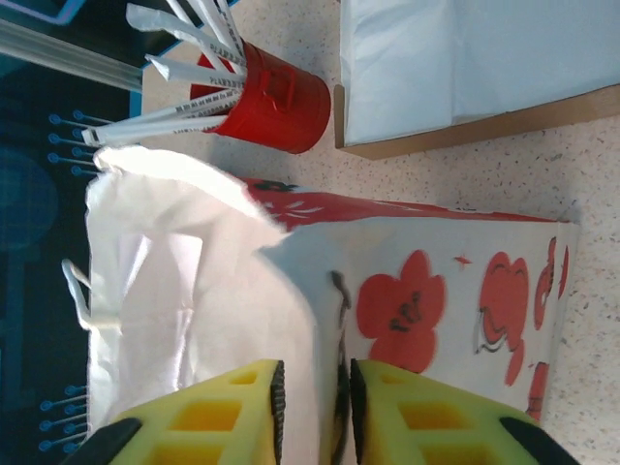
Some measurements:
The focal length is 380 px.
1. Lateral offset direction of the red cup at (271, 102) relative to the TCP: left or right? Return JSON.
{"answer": "left"}
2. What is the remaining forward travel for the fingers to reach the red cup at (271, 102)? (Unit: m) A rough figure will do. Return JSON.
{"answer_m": 0.30}
